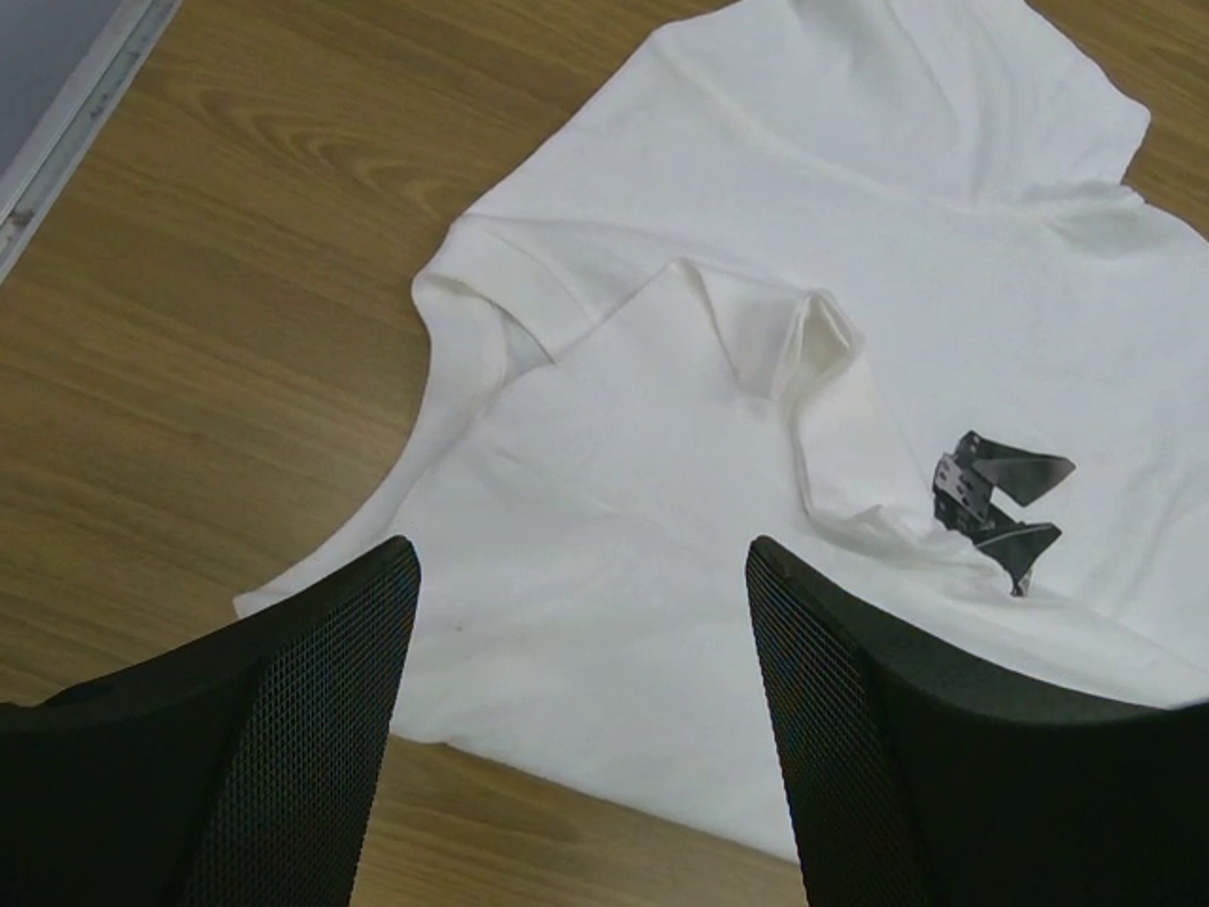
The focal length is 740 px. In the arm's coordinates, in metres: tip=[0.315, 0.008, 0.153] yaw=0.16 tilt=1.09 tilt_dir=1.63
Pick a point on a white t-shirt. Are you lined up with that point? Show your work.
White t-shirt: pixel (837, 237)
Going straight down, the gripper lands at: (528, 584)
Error right in the picture ~ 0.134 m
Error up in the picture ~ 0.153 m
Picture right, in the arm's axes = (cos(yaw), sin(yaw)) = (cos(0.16), sin(0.16)) = (0.987, 0.159)
Picture up, in the arm's axes = (-sin(yaw), cos(yaw)) = (-0.159, 0.987)
Move = error right * picture right + error up * picture up = 0.134 * (0.987, 0.159) + 0.153 * (-0.159, 0.987) = (0.108, 0.172) m
Goal = tip + move = (0.315, 0.008) + (0.108, 0.172) = (0.423, 0.180) m
Distance to move = sqrt(0.108**2 + 0.172**2) = 0.203 m
Lined up (within 0.02 m)? 0.203 >= 0.02, so no
